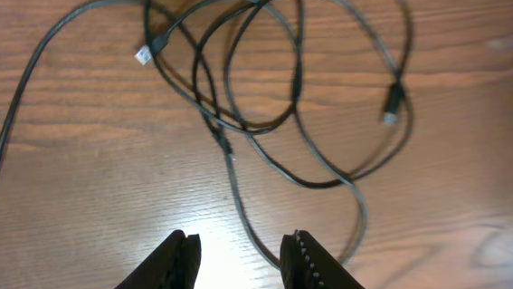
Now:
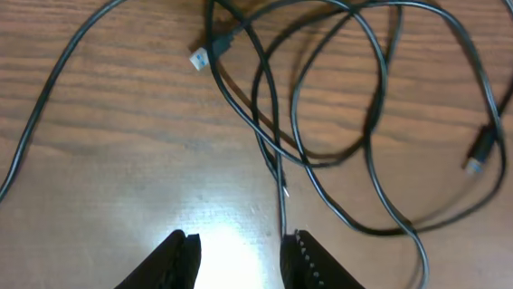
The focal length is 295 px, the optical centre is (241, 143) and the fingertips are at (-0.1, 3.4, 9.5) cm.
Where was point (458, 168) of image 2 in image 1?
[376, 122]
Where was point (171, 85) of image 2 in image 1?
[124, 80]
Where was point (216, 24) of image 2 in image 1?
[153, 27]
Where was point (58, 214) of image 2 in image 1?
[38, 202]
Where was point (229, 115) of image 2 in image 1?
[175, 99]
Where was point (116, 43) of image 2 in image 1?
[73, 50]
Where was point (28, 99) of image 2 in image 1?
[2, 105]
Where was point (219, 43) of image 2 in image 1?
[158, 42]
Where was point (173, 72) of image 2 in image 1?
[124, 69]
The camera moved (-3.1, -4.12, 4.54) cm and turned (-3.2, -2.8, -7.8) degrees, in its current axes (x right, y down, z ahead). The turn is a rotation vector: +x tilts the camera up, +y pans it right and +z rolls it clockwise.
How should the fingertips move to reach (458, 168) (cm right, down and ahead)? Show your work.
In image 1: (376, 122)
Lens distortion: small
Without the rotation = (376, 122) rotated by (3.2, 2.8, 7.8) degrees = (397, 125)
Shift in x = 397 − 458 = -61 px
Pixels from centre = 397 − 241 = 156 px
Depth = (focal length × move right − pixels from centre × move ahead) / shift = (295 × (-3.1) − 156 × 4.54) / (-61) = (-914.5 − 708.24) / (-61) = -1622.74 / (-61) = 26.6 cm
Right of the camera ≈ 19.8 cm
Down from the camera ≈ 2.3 cm
From the fingertips = (right, down, depth) − fingertips = (19.8, 2.3, 26.6) − (-0.1, 3.4, 9.5) = (19.9, -1.1, 17.1) cm
Would closing now pinch that exact spot? no
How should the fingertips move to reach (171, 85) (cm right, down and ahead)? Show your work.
In image 1: (124, 80)
Lens distortion: small
Without the rotation = (124, 80) rotated by (3.2, 2.8, 7.8) degrees = (149, 49)
Shift in y = 49 − 85 = -36 px
Pixels from centre = 49 − 143 = -94 px
Depth = (focal length × move down − pixels from centre × move ahead) / shift = (295 × (-4.12) − (-94) × 4.54) / (-36) = (-1215.4 − (-426.76)) / (-36) = -788.64 / (-36) = 21.9 cm
Right of the camera = (x − centre x) × depth / focal length = (171 − 241) × 21.9 / 295 = -5.2 cm
Down from the camera = (y − centre y) × depth / focal length = (85 − 143) × 21.9 / 295 = -4.3 cm
From the fingertips = (right, down, depth) − fingertips = (-5.2, -4.3, 21.9) − (-0.1, 3.4, 9.5) = (-5.1, -7.7, 12.4) cm
Would closing now pinch that exact spot? no
